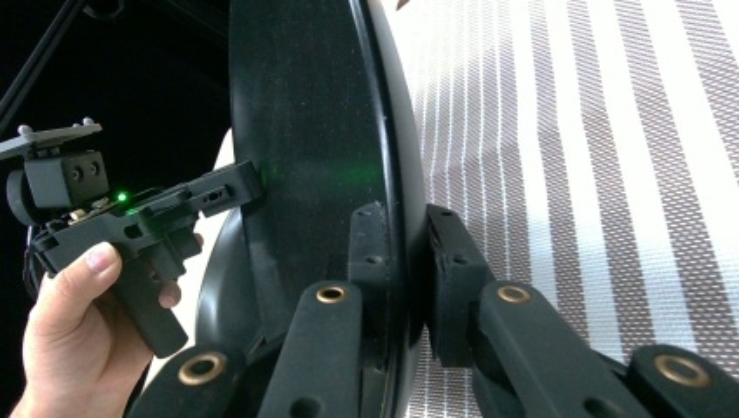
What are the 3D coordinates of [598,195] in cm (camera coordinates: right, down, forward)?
(10.4, -0.6, 17.1)

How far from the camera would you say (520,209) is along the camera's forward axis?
0.199 meters

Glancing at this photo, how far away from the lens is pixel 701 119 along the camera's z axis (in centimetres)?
15.1

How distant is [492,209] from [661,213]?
3.10 inches

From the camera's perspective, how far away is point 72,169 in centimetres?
22.5

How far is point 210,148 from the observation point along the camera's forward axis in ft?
5.034

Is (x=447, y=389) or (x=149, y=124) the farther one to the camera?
(x=149, y=124)

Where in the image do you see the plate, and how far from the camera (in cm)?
(305, 157), 19.7 cm

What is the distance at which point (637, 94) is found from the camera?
0.173 meters

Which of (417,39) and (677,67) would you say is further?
(417,39)

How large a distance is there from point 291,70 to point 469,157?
0.390ft

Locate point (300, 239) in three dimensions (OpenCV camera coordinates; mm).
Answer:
(-38, 17, 210)

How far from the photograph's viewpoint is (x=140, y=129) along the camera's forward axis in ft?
4.416

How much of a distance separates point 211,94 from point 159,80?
0.683 feet

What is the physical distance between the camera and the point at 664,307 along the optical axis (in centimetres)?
13.9

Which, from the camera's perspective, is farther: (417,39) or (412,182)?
(417,39)

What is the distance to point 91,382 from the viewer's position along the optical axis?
23.7 cm

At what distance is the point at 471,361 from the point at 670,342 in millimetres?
106
